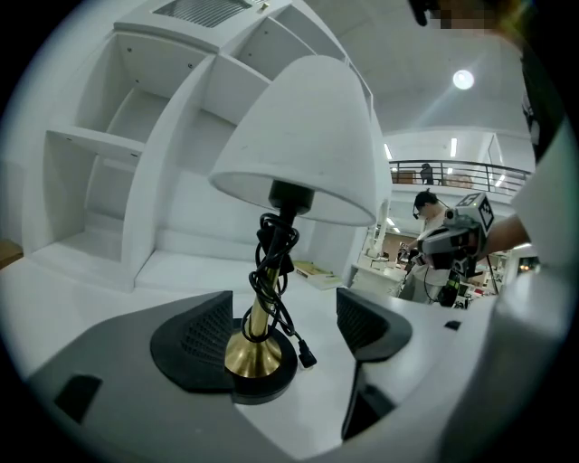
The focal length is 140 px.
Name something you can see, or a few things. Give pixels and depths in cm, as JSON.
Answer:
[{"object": "brass stem", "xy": [261, 315], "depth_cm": 12.7}]

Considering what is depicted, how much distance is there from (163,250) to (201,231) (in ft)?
0.450

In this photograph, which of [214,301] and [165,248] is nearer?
[214,301]

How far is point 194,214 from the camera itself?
15.67 inches

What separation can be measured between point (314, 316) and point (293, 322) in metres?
0.064

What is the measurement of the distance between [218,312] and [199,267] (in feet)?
1.168

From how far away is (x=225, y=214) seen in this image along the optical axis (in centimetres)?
46.4

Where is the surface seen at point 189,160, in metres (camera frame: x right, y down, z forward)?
(-0.318, -0.221, 0.354)

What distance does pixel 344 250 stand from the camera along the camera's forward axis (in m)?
0.601

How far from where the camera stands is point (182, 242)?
14.41 inches

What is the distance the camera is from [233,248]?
480 mm

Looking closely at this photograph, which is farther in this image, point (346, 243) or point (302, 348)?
point (346, 243)

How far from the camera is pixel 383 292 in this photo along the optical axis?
93.2cm

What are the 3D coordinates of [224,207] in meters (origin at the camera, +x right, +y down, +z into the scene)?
(-0.228, -0.077, 0.457)

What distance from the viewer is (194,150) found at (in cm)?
35.7

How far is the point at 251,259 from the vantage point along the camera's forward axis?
0.526 metres

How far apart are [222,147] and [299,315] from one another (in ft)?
1.843

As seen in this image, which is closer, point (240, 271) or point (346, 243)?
point (240, 271)
